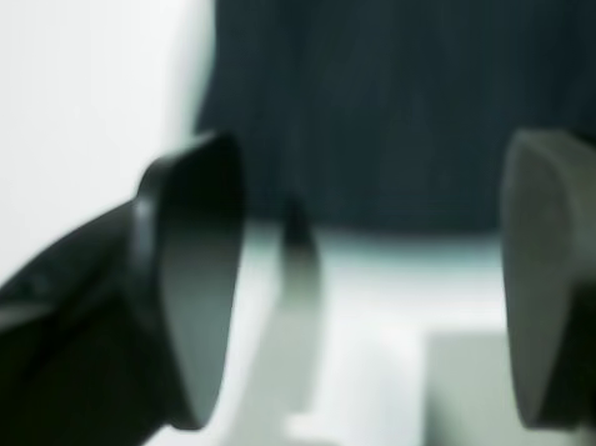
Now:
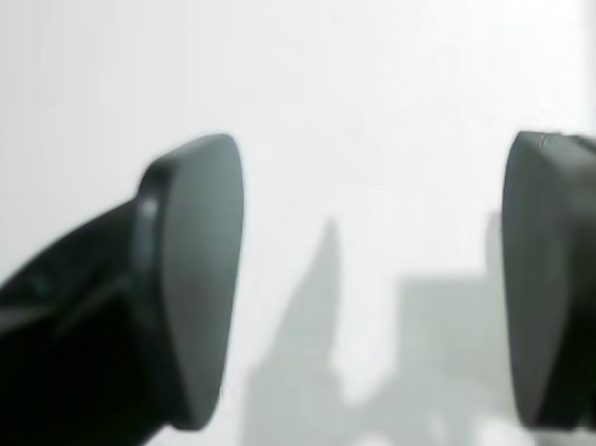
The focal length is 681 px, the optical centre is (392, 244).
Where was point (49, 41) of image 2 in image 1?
out of view
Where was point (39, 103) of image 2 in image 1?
out of view
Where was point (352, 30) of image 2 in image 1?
out of view
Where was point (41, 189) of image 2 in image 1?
out of view
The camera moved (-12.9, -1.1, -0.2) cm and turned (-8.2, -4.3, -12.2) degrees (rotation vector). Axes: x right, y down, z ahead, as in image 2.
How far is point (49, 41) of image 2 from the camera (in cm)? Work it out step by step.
Same point in image 1: out of view, so can't triangulate
Depth ≈ 26.7 cm
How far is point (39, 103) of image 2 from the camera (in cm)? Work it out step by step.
Same point in image 1: out of view, so can't triangulate
Depth ≈ 26.8 cm
